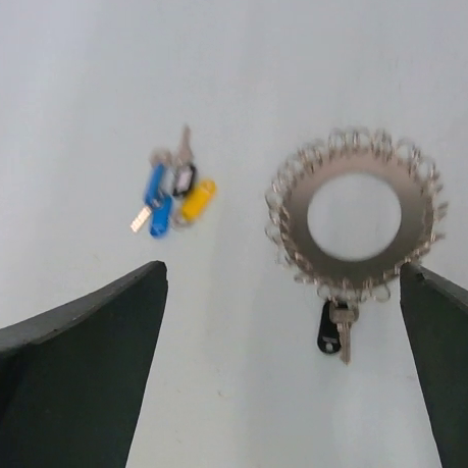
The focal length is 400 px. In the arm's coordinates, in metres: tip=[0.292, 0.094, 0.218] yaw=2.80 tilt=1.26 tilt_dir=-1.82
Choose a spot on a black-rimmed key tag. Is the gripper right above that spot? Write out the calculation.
Black-rimmed key tag: pixel (328, 345)
Spot straight below the gripper: (349, 329)
Gap right in the picture ≈ -0.019 m
Gap up in the picture ≈ -0.012 m
Picture right, in the arm's axes = (cos(yaw), sin(yaw)) = (cos(2.80), sin(2.80)) = (-0.942, 0.335)
Picture up, in the arm's axes = (-sin(yaw), cos(yaw)) = (-0.335, -0.942)
Move = gap right × picture right + gap up × picture up = -0.019 × (-0.942, 0.335) + (-0.012) × (-0.335, -0.942) = (0.022, 0.005) m
New position = tip + move = (0.292, 0.094) + (0.022, 0.005) = (0.314, 0.099) m
Length of the move = √(0.022² + 0.005²) = 0.023 m
Lined up (within 0.02 m)? 0.023 ≥ 0.02, so no
